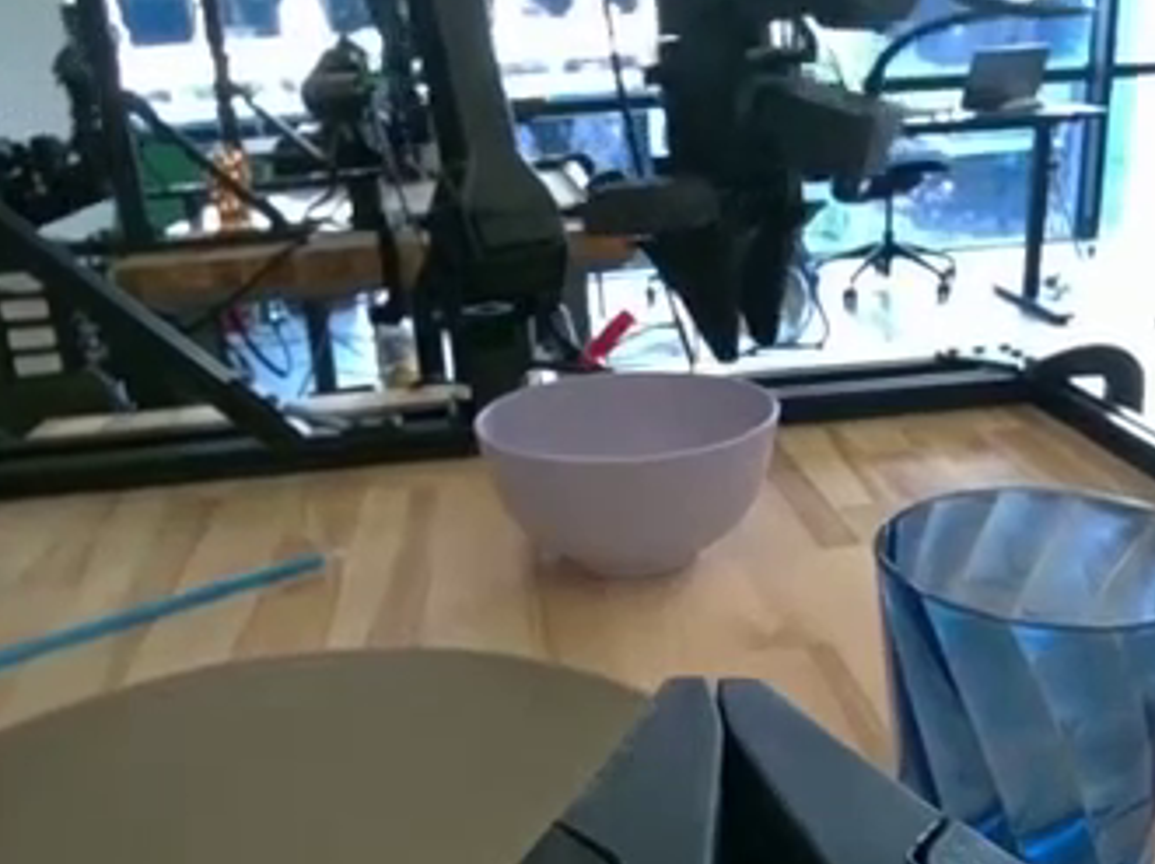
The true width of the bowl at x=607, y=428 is 12.4 cm.
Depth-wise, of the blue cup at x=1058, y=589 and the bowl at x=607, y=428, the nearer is the blue cup.
